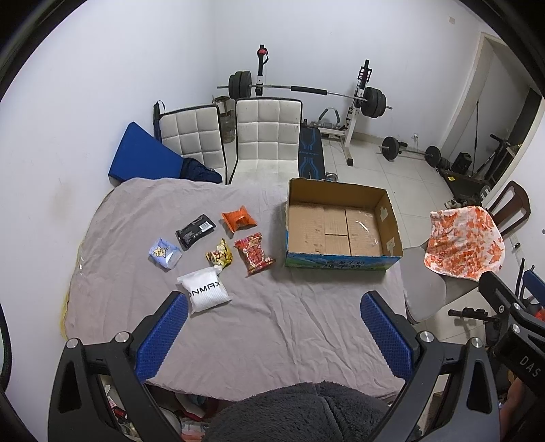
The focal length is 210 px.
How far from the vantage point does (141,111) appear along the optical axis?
802mm

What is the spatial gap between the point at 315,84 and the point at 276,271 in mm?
2082

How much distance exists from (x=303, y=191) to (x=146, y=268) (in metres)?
0.56

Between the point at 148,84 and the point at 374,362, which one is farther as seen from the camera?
the point at 148,84

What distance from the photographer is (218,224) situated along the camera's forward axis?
657mm

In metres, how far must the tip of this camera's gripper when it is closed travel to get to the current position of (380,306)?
0.07

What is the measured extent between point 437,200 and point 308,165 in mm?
1598

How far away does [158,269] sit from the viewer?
0.56 m

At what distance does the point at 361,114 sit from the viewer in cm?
200.9

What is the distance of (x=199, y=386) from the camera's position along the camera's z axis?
38.9 cm

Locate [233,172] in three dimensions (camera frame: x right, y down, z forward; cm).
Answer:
(-24.3, -35.6, 123.9)

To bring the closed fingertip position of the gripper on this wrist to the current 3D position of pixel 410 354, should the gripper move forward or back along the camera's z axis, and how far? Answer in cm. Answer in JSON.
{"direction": "back", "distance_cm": 7.1}

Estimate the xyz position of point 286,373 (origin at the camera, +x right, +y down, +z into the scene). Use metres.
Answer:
(0.032, 0.348, 0.425)

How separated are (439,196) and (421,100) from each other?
1180 millimetres

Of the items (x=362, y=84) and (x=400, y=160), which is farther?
(x=400, y=160)

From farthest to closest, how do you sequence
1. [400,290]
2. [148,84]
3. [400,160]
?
[400,160] > [148,84] > [400,290]

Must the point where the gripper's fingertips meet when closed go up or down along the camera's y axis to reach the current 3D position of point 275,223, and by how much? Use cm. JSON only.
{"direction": "up", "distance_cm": 5.7}

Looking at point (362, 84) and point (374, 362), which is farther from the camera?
point (362, 84)

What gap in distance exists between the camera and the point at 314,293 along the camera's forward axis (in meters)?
0.55

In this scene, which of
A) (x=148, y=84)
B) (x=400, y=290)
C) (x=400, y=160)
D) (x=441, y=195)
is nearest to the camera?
(x=400, y=290)

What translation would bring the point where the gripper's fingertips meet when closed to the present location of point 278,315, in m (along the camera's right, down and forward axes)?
(0.012, 0.183, 0.378)

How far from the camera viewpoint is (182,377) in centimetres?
39.8

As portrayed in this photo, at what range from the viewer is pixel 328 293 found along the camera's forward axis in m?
0.55

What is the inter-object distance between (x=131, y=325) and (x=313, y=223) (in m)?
0.64

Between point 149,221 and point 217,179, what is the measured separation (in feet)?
2.00

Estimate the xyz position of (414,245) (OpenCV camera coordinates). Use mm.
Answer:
(1193, 128, 1476)

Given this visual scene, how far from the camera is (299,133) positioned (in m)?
1.16
